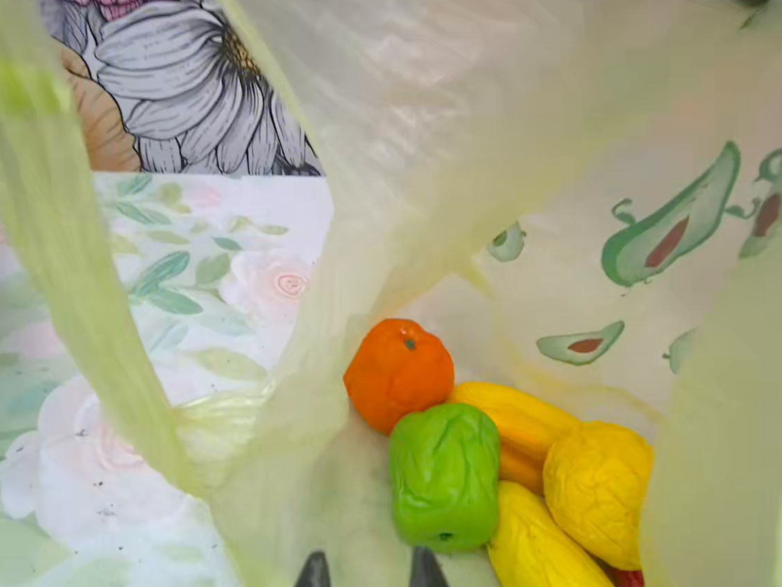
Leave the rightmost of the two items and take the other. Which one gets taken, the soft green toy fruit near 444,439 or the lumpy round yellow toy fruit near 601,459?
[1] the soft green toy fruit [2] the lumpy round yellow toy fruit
[1]
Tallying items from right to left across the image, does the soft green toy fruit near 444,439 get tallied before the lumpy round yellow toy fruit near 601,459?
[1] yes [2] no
[2]
